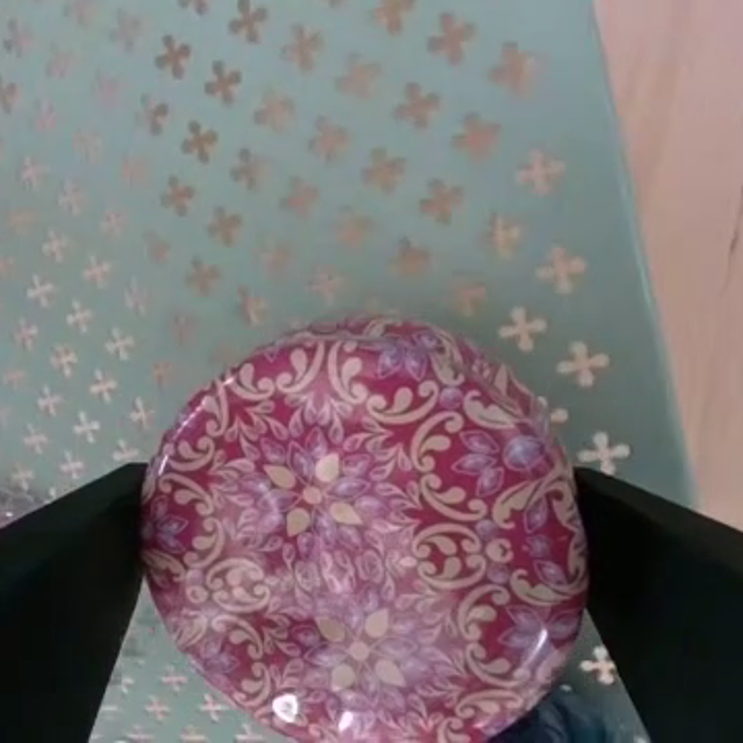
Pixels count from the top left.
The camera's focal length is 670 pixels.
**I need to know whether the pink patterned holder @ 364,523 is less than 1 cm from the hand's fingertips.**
no

